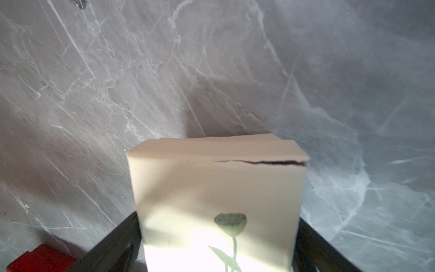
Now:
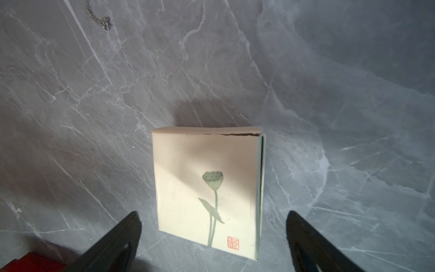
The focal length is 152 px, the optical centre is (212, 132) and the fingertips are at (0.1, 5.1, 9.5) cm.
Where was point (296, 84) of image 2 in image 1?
[329, 72]
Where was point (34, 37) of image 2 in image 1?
[9, 24]
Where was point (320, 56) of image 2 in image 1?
[371, 27]
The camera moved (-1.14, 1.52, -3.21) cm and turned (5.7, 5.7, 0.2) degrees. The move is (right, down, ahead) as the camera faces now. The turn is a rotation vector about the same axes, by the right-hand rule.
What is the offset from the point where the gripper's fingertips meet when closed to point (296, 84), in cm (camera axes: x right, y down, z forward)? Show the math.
Same point in image 1: (329, 72)
Lens distortion: small
With the camera's turn undone = (329, 72) rotated by (-5.7, -5.7, -0.2) degrees = (303, 92)
Parallax in y = 92 - 84 = 8 px, too small to triangulate
Depth by eye ~ 14.3 cm
Right of the camera ~ 7.8 cm
Down from the camera ~ -4.2 cm
Offset = (right, down, depth) - fingertips = (7.8, -4.2, 14.3) - (0.1, 5.1, 9.5) = (7.7, -9.3, 4.8) cm
If I closed now, would that point be between the fingertips? no
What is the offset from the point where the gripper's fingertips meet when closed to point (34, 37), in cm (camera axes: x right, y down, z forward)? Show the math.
Same point in image 1: (9, 24)
Lens distortion: small
With the camera's turn undone = (9, 24) rotated by (-5.7, -5.7, -0.2) degrees = (-23, 32)
Parallax in x = -23 - 34 = -57 px
Pixels from centre = -23 - 212 = -235 px
Depth = (focal length * move right - pixels from centre * move ahead) / parallax = (152 * (-1.14) - (-235) * (-3.21)) / (-57) = (-173.28 - 754.35) / (-57) = -927.63 / (-57) = 16.3 cm
Right of the camera ~ -19.1 cm
Down from the camera ~ -9.6 cm
Offset = (right, down, depth) - fingertips = (-19.1, -9.6, 16.3) - (0.1, 5.1, 9.5) = (-19.2, -14.7, 6.8) cm
If I closed now, would that point be between the fingertips? no
